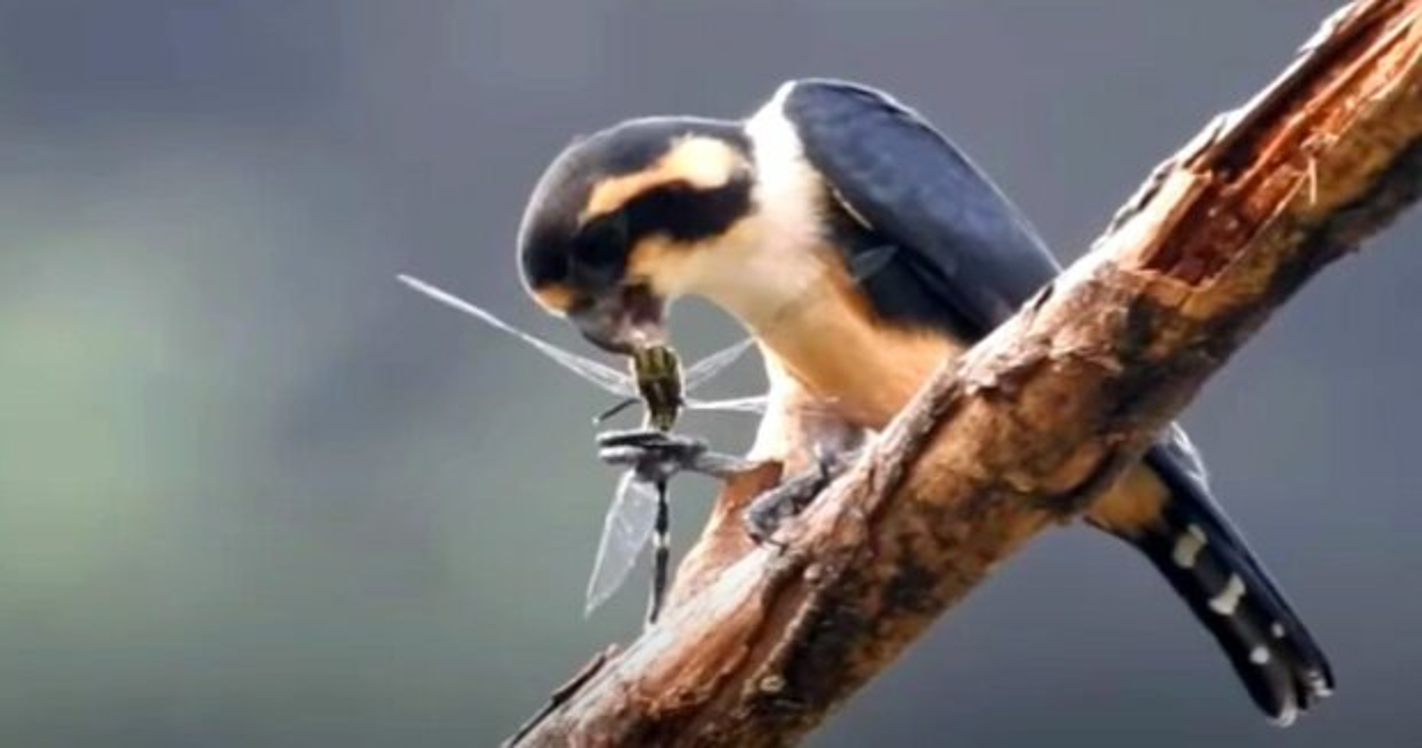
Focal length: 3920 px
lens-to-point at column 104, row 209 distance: 742 mm
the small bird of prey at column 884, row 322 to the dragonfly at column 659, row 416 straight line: 36 mm
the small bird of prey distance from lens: 572 mm
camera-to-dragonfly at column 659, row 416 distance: 564 mm
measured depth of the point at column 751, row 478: 561 mm
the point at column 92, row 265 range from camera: 743 mm
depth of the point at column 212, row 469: 747 mm
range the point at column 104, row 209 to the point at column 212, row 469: 53 mm
